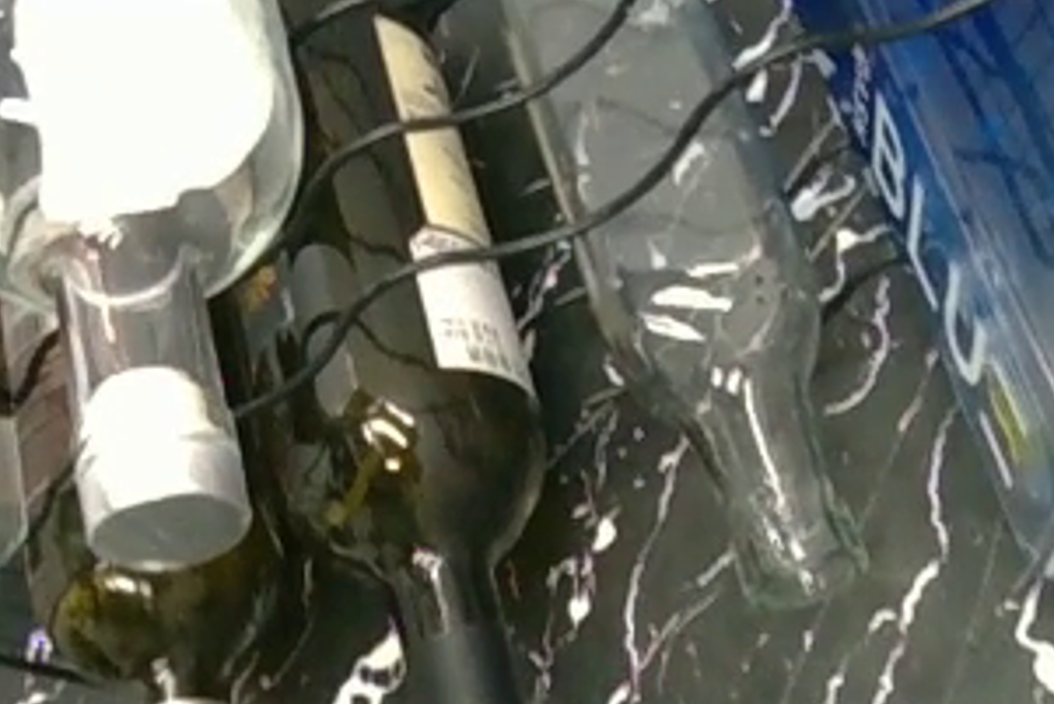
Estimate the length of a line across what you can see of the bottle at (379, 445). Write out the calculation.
Physical size ≈ 7.0 cm
Edge pixels: (276, 466), (537, 414)
Size in the image = √((537 − 276)² + (466 − 414)²) = 266 px
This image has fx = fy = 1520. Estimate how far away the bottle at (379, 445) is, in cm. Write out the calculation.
Depth = focal length × physical size / size in the image = 1520 × 7.0 / 266 = 40.0 cm
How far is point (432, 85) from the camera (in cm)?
44.1
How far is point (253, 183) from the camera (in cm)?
35.4
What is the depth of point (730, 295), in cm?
36.4
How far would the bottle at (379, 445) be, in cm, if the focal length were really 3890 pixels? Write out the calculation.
Depth = focal length × physical size / size in the image = 3890 × 7.0 / 266 = 102.4 cm
